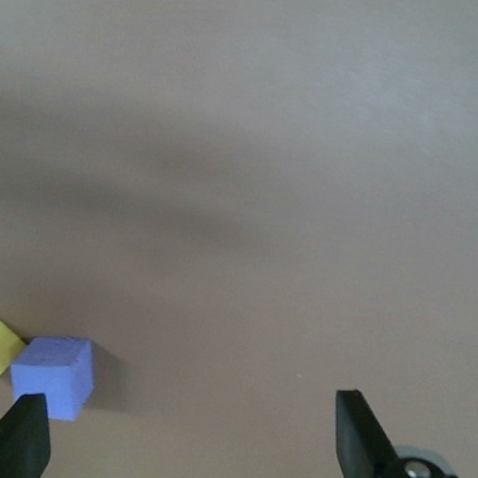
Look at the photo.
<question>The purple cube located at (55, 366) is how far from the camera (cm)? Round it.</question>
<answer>I'd say 48 centimeters.</answer>
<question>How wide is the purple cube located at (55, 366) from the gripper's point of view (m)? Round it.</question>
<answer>Best guess: 0.08 meters.</answer>
